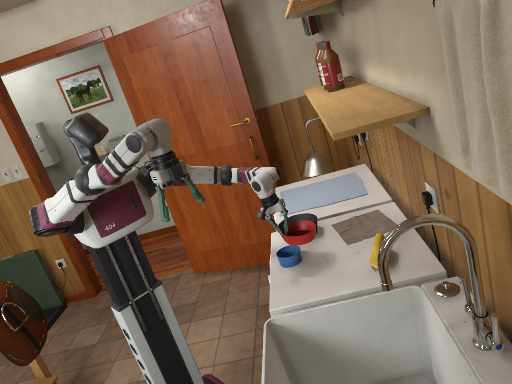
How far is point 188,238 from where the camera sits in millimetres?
3517

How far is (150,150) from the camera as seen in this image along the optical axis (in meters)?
1.04

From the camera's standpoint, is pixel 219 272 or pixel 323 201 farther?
pixel 219 272

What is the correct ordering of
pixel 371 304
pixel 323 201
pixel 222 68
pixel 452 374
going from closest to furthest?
1. pixel 452 374
2. pixel 371 304
3. pixel 323 201
4. pixel 222 68

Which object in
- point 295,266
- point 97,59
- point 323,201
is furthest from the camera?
point 97,59

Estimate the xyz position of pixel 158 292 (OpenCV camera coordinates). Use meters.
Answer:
(-0.407, 0.419, 1.728)

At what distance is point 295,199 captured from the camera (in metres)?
2.21

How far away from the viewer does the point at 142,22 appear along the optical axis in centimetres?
303.8

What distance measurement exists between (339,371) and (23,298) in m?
1.74

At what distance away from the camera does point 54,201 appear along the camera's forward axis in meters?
1.21

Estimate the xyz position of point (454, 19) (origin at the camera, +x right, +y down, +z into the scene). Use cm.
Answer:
(27.4, -23.8, 57.2)

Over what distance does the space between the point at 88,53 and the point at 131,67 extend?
4.885ft

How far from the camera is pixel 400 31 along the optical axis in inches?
47.31

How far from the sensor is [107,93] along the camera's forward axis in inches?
170.24

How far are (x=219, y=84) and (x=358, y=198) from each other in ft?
4.67

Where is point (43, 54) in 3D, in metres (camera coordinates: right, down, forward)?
(-1.605, -1.039, 3.129)

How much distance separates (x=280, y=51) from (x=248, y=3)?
0.40 m

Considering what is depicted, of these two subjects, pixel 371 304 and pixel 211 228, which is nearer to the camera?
pixel 371 304

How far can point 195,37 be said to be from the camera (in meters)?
2.83

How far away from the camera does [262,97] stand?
125.18 inches

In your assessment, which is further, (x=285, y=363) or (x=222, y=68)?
(x=222, y=68)

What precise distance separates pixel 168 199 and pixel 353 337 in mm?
2388

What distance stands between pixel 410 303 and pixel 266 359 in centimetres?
46.7
